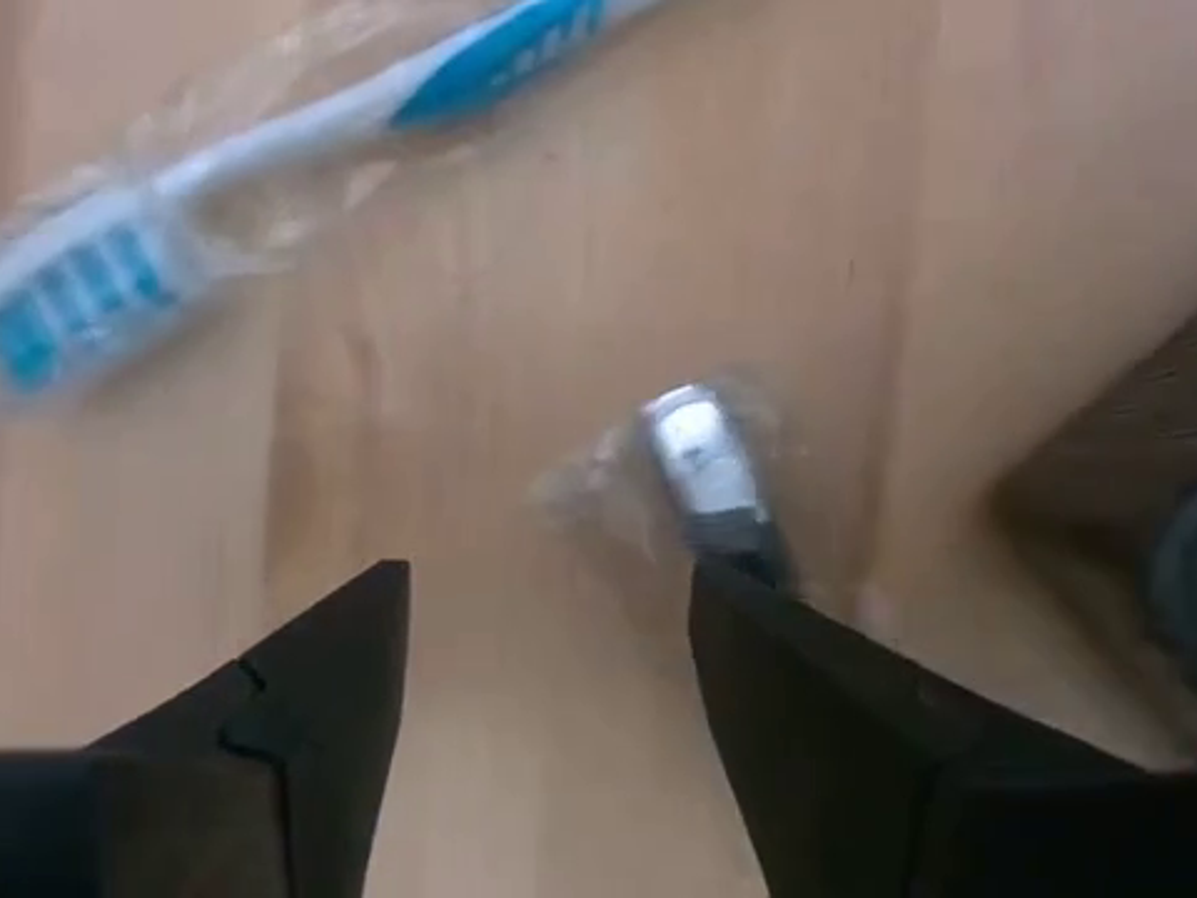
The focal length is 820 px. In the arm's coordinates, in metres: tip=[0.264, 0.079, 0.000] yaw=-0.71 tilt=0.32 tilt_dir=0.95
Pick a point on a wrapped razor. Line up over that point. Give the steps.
Wrapped razor: pixel (709, 475)
Spot straight below the gripper: (560, 572)
Gap right in the image ≈ 0.022 m
Gap up in the image ≈ 0.015 m
Image right, in the arm's axes = (cos(yaw), sin(yaw)) = (cos(-0.71), sin(-0.71)) = (0.758, -0.652)
Image up, in the arm's axes = (-sin(yaw), cos(yaw)) = (0.652, 0.758)
Move = gap right × image right + gap up × image up = 0.022 × (0.758, -0.652) + 0.015 × (0.652, 0.758) = (0.026, -0.003) m
Goal = tip + move = (0.264, 0.079) + (0.026, -0.003) = (0.290, 0.076) m
Length of the move = √(0.026² + (-0.003)²) = 0.026 m
Lined up already (within 0.02 m)? 0.026 ≥ 0.02, so no
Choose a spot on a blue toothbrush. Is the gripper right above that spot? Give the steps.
Blue toothbrush: pixel (96, 293)
Spot straight below the gripper: (560, 572)
Gap right in the image ≈ -0.064 m
Gap up in the image ≈ 0.040 m
Image right, in the arm's axes = (cos(yaw), sin(yaw)) = (cos(-0.71), sin(-0.71)) = (0.758, -0.652)
Image up, in the arm's axes = (-sin(yaw), cos(yaw)) = (0.652, 0.758)
Move = gap right × image right + gap up × image up = -0.064 × (0.758, -0.652) + 0.040 × (0.652, 0.758) = (-0.022, 0.072) m
Goal = tip + move = (0.264, 0.079) + (-0.022, 0.072) = (0.242, 0.151) m
Length of the move = √((-0.022)² + 0.072²) = 0.075 m
Lined up (within 0.02 m)? 0.075 ≥ 0.02, so no
